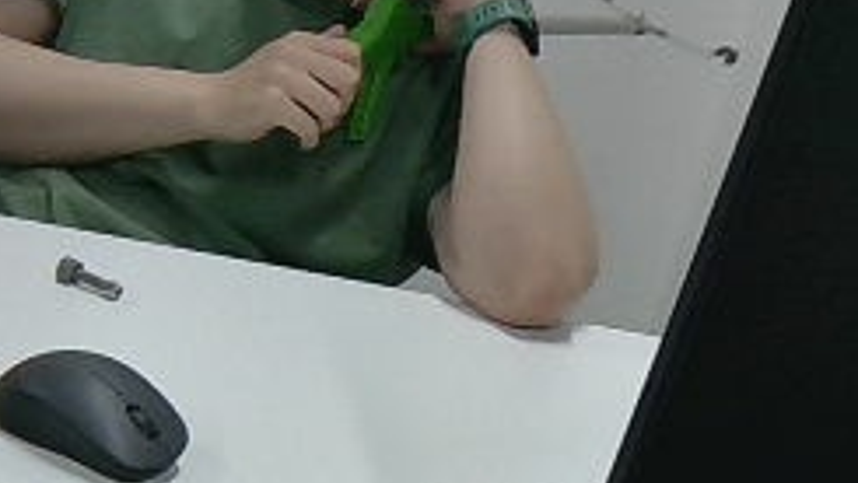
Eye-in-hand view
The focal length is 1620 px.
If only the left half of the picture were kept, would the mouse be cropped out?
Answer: No
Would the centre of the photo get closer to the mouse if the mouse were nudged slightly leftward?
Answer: No
